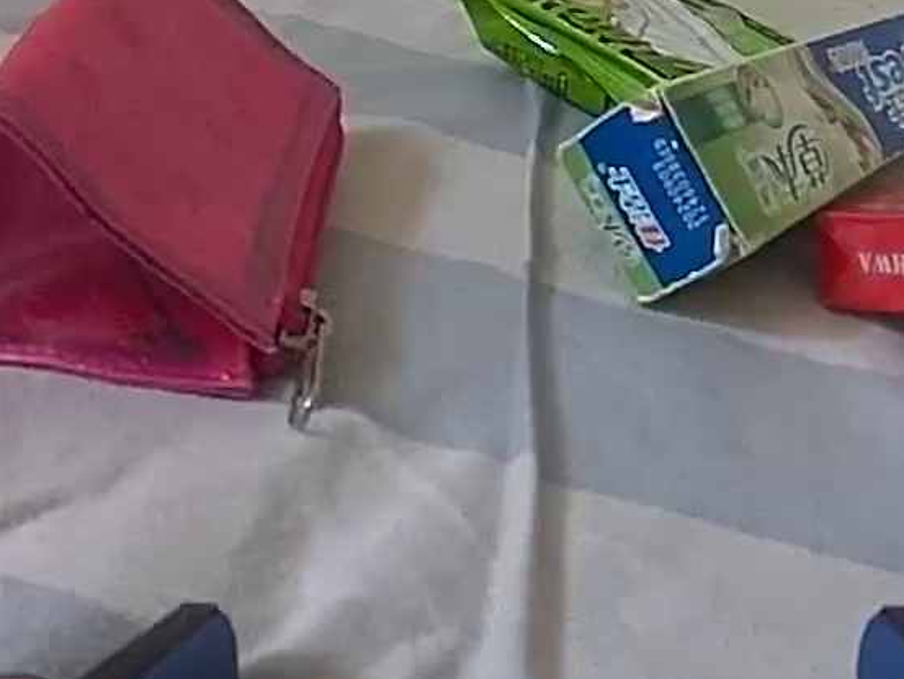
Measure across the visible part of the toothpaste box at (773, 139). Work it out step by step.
Real span ≈ 3.8 cm
Edge pixels: (732, 64), (813, 211)
Span in the image = √((813 − 732)² + (211 − 64)²) = 168 px
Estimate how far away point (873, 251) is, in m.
0.27
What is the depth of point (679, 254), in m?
0.25
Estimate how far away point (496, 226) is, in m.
0.28
